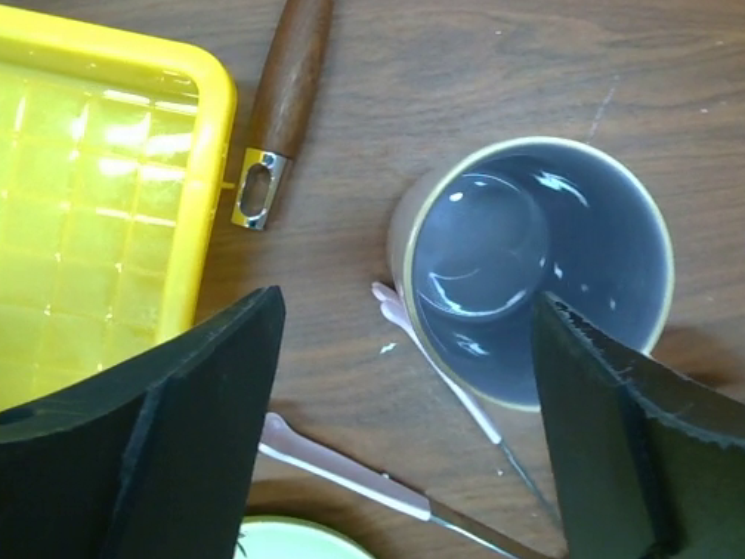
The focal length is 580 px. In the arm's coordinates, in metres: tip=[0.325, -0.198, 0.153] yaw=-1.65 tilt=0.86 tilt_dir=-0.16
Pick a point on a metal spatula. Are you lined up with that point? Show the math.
Metal spatula: pixel (302, 74)
Where the gripper would land if lowered straight down: (399, 295)
Offset right in the picture ≈ -0.040 m
Offset up in the picture ≈ 0.088 m
Picture right, in the arm's axes = (cos(yaw), sin(yaw)) = (cos(-1.65), sin(-1.65)) = (-0.079, -0.997)
Picture up, in the arm's axes = (-sin(yaw), cos(yaw)) = (0.997, -0.079)
Move = offset right · picture right + offset up · picture up = -0.040 · (-0.079, -0.997) + 0.088 · (0.997, -0.079) = (0.091, 0.033) m
Goal = tip + move = (0.325, -0.198) + (0.091, 0.033) = (0.416, -0.165) m
Length of the move = √(0.091² + 0.033²) = 0.097 m
Lined up (within 0.02 m)? 0.097 ≥ 0.02, so no
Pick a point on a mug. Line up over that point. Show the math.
Mug: pixel (531, 268)
Where the gripper would land if lowered straight down: (399, 295)
Offset right in the picture ≈ 0.070 m
Offset up in the picture ≈ 0.000 m
Picture right, in the arm's axes = (cos(yaw), sin(yaw)) = (cos(-1.65), sin(-1.65)) = (-0.079, -0.997)
Picture up, in the arm's axes = (-sin(yaw), cos(yaw)) = (0.997, -0.079)
Move = offset right · picture right + offset up · picture up = 0.070 · (-0.079, -0.997) + 0.000 · (0.997, -0.079) = (-0.006, -0.070) m
Goal = tip + move = (0.325, -0.198) + (-0.006, -0.070) = (0.319, -0.268) m
Length of the move = √((-0.006)² + (-0.070)²) = 0.070 m
Lined up before moving (within 0.02 m)? 0.070 ≥ 0.02, so no
